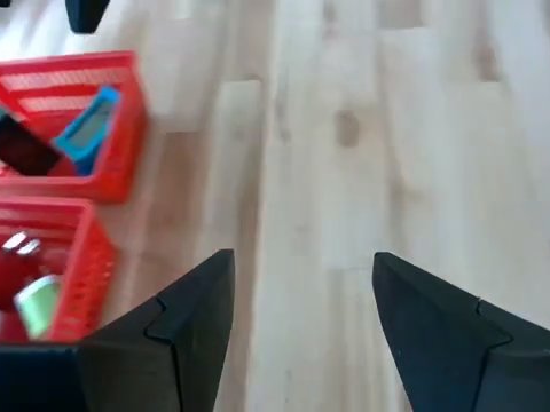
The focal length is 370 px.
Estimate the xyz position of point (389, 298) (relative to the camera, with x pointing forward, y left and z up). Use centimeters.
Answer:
(9.3, -2.8, -2.3)

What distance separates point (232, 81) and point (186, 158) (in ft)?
0.27

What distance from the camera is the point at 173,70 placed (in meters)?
0.34

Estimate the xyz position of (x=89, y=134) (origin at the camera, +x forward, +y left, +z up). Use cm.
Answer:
(28.8, 14.5, 5.6)

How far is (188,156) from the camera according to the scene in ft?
0.98

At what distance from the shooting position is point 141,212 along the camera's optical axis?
0.28 metres

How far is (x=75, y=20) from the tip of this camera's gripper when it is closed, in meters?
0.14

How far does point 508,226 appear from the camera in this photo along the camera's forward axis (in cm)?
23.5

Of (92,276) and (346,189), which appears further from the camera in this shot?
(346,189)

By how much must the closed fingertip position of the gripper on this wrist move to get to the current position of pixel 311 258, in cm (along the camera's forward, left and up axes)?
(13.8, -1.5, -1.5)

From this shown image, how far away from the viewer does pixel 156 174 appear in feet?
0.98

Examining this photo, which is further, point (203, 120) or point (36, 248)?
point (203, 120)

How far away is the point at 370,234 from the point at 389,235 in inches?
0.46

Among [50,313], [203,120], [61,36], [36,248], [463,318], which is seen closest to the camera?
[463,318]

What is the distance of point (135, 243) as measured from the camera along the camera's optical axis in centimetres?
27.5

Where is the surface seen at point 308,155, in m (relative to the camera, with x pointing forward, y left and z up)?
(0.282, -0.025, 0.039)

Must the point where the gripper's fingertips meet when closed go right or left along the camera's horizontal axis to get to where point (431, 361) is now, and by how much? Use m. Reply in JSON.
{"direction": "right", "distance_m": 0.023}

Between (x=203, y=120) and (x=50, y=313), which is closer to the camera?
(x=50, y=313)

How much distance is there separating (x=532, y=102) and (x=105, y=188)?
0.31 meters

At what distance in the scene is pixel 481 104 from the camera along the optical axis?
10.81 inches

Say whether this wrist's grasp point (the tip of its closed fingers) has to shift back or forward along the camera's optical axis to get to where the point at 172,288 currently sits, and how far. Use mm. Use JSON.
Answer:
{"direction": "back", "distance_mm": 30}

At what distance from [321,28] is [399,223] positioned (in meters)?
0.20

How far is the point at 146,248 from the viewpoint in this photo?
0.27m

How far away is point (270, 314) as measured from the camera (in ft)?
0.78

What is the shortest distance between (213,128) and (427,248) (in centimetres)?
18.8

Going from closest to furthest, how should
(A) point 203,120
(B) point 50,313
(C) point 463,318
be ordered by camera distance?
(C) point 463,318 → (B) point 50,313 → (A) point 203,120

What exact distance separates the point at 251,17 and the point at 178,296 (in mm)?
344
